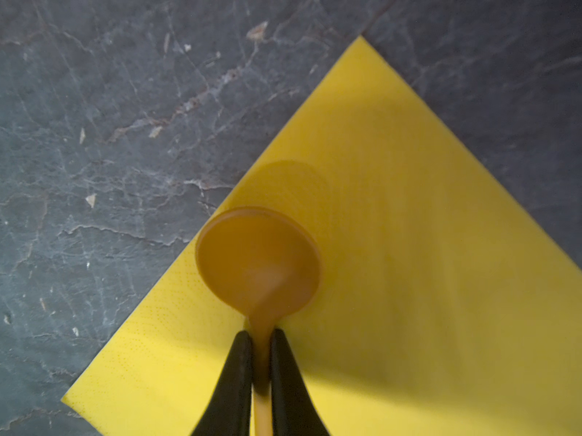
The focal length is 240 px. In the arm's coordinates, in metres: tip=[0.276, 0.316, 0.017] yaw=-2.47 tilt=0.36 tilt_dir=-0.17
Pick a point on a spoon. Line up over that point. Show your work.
Spoon: at (257, 256)
Going straight down, the gripper lands at: (259, 347)
Offset right in the image ≈ 0.000 m
Offset up in the image ≈ 0.037 m
Image right, in the arm's axes = (cos(yaw), sin(yaw)) = (cos(-2.47), sin(-2.47)) = (-0.783, -0.622)
Image up, in the arm's axes = (-sin(yaw), cos(yaw)) = (0.622, -0.783)
Move = offset right · image right + offset up · image up = 0.000 · (-0.783, -0.622) + 0.037 · (0.622, -0.783) = (0.023, -0.029) m
New position = tip + move = (0.276, 0.316) + (0.023, -0.029) = (0.299, 0.287) m
Distance to move = √(0.023² + (-0.029)²) = 0.037 m
Lined up before moving (within 0.02 m)? 0.037 ≥ 0.02, so no
